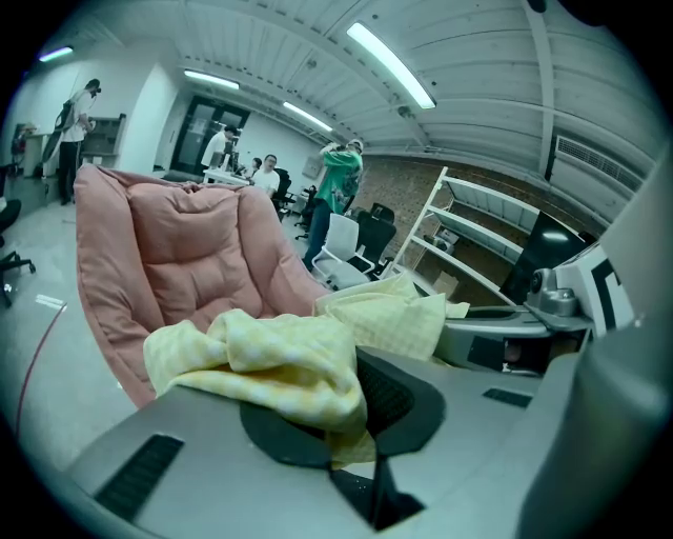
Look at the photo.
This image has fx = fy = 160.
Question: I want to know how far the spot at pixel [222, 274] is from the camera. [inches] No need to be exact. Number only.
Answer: 18

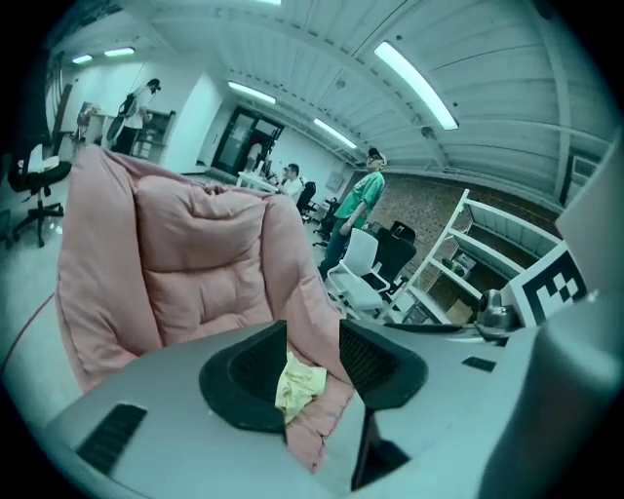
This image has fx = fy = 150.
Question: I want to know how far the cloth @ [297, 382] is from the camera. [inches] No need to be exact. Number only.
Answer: 12

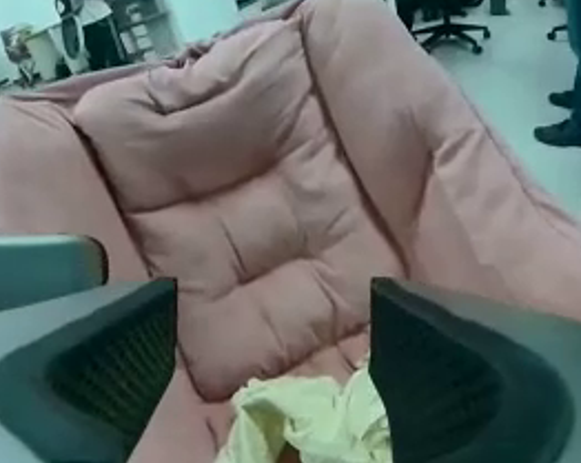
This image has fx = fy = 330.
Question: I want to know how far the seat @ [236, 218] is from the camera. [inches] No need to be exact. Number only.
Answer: 19

